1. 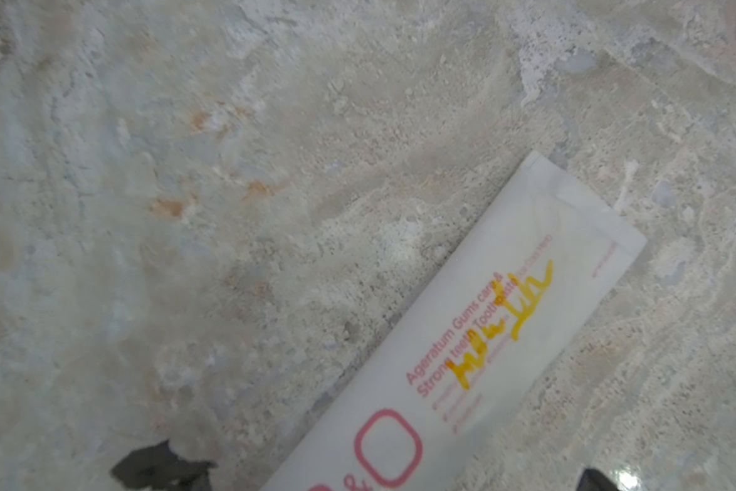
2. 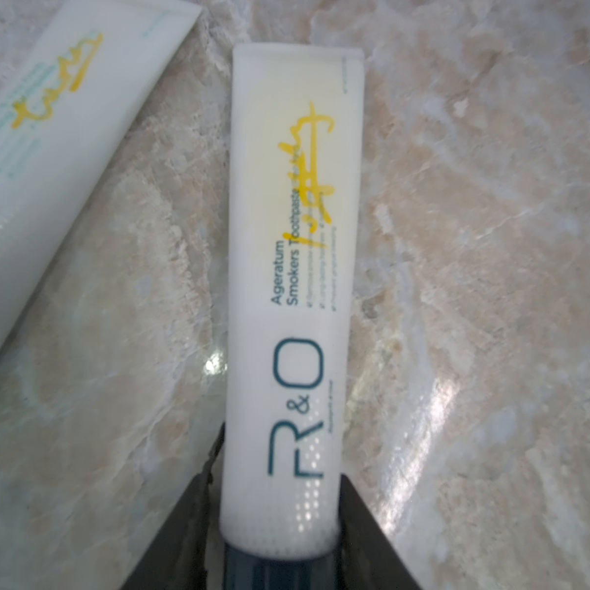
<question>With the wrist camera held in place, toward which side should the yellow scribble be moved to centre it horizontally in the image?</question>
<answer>right</answer>
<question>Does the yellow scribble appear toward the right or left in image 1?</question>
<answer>right</answer>
